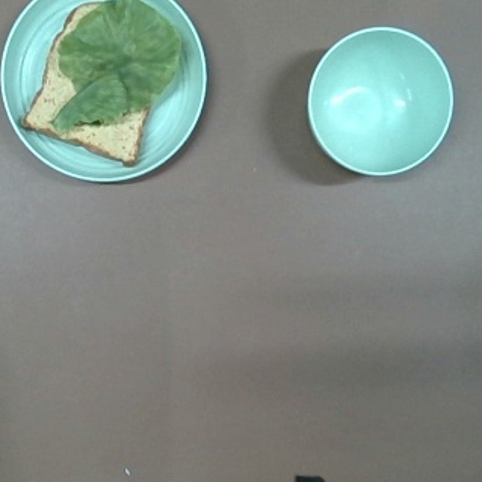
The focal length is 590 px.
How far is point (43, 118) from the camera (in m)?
0.565
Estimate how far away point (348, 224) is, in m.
0.601
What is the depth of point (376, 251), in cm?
60.4
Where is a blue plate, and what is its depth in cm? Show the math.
Pixel: (177, 109)
Endpoints: (29, 3), (177, 150)
Apparent span = sqrt((177 - 29)^2 + (150 - 3)^2) = 209 px
True span: about 20.1 cm
Distance = focal length * true span / apparent span = 590 * 20.1 / 209 = 56.7 cm
